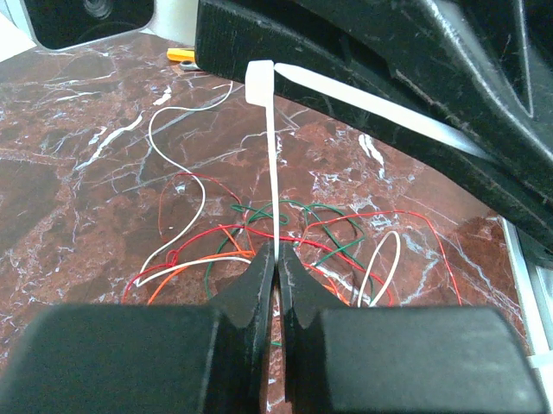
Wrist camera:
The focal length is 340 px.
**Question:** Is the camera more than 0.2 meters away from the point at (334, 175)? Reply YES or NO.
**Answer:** YES

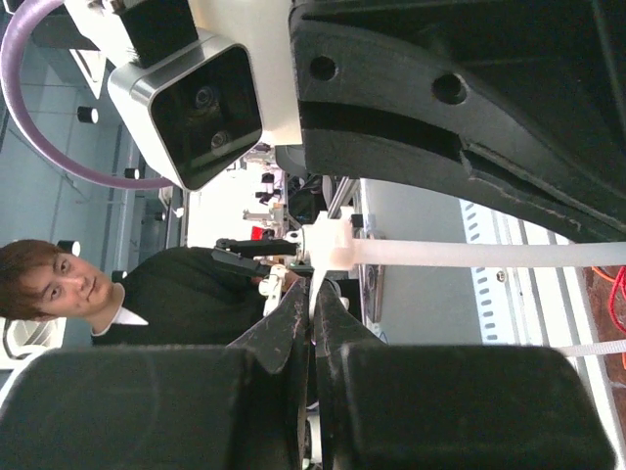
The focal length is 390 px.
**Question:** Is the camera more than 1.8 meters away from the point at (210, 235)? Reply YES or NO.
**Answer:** YES

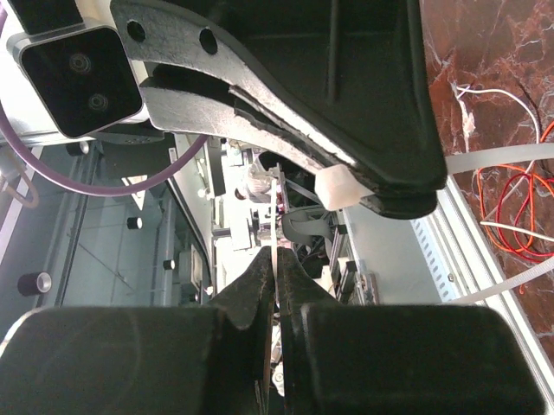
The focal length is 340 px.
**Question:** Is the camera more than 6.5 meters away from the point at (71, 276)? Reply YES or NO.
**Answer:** NO

